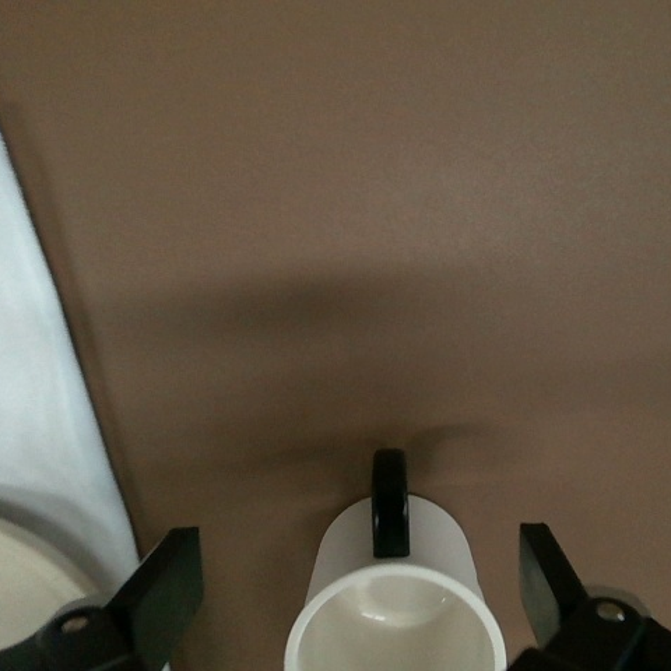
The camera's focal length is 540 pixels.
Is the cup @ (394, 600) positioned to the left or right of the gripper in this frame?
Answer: right
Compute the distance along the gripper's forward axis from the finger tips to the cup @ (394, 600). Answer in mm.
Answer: 138
